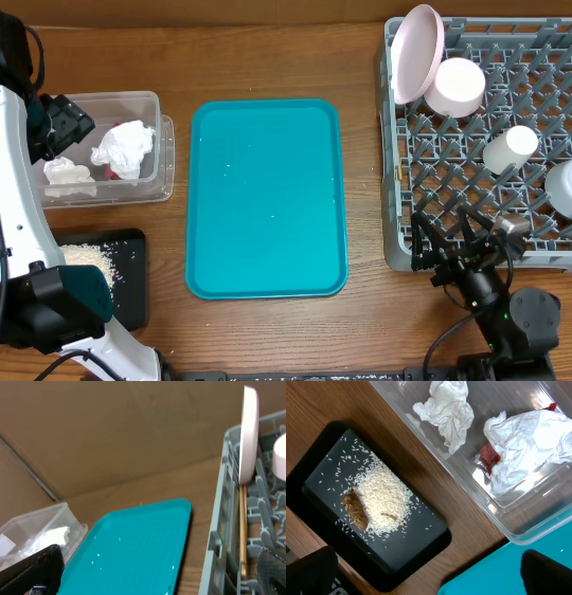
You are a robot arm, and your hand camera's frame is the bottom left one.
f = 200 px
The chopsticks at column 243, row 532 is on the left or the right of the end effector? Right.
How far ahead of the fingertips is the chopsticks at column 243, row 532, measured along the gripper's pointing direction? 17.7 cm.
